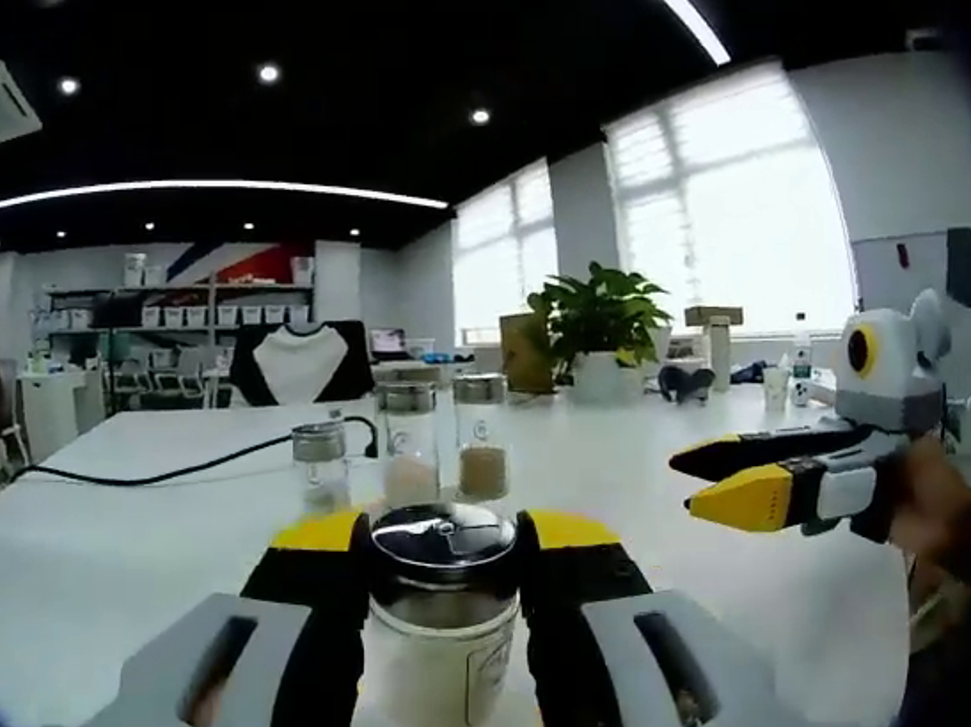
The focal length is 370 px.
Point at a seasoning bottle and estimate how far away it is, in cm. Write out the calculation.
Pixel: (480, 392)
Edges: (457, 438), (505, 435)
Apparent size = √((505 − 457)² + (438 − 435)²) = 48 px
True size ≈ 4.7 cm
Distance from the camera = focal length × true size ÷ apparent size = 370 × 4.7 ÷ 48 = 36.2 cm
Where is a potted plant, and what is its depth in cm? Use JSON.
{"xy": [602, 318], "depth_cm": 89.6}
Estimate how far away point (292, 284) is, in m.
4.716
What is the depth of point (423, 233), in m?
5.193
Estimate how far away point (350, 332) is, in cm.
120.2
